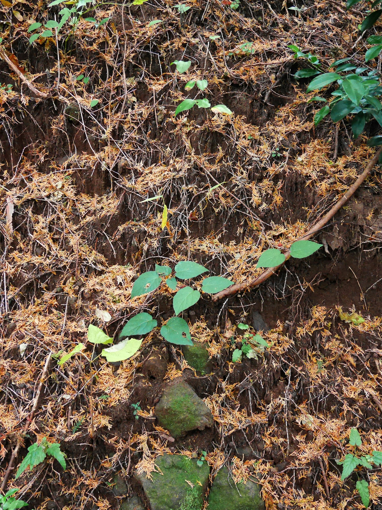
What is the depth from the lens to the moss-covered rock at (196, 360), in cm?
234.8
